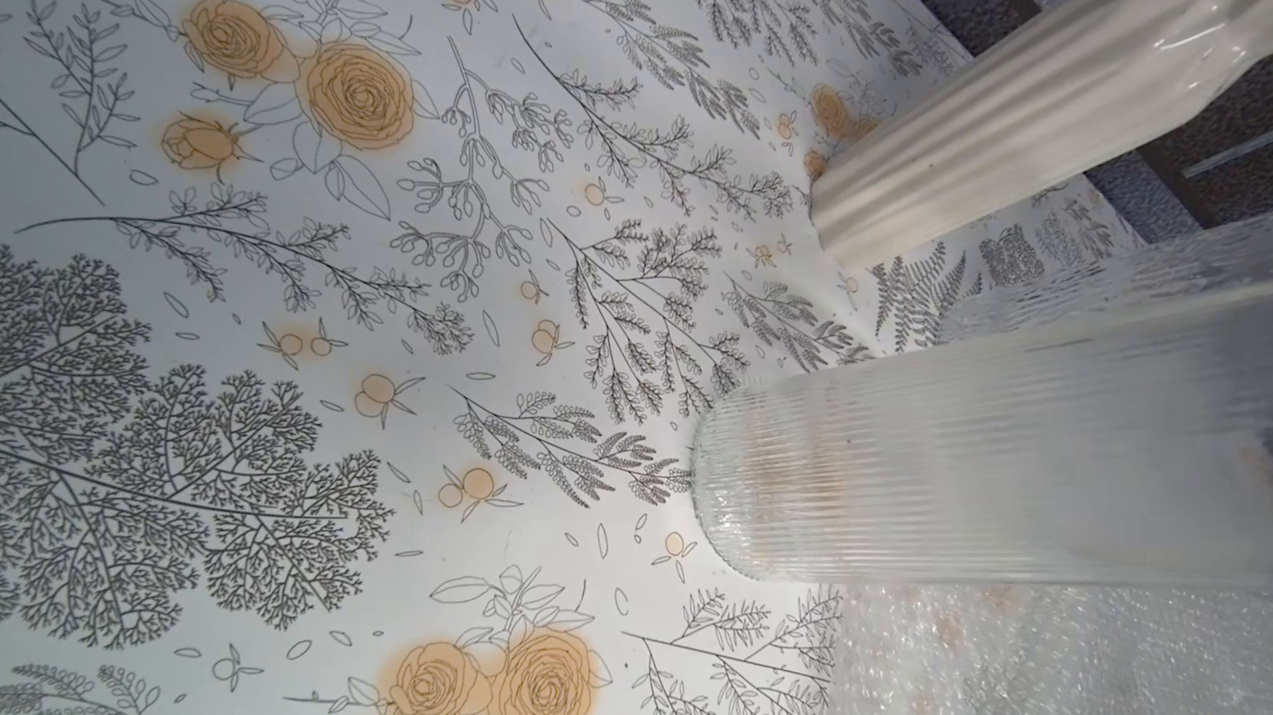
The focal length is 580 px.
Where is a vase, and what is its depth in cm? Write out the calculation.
Location: (1120, 61)
Edges: (1050, 10), (1125, 151)
Apparent span = √((1125 - 1050)² + (151 - 10)²) = 160 px
Real span ≈ 5.5 cm
Depth = focal length · real span / apparent span = 580 · 5.5 / 160 = 19.9 cm
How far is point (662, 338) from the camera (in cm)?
26.1
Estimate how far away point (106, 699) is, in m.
0.16
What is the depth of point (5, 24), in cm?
16.9
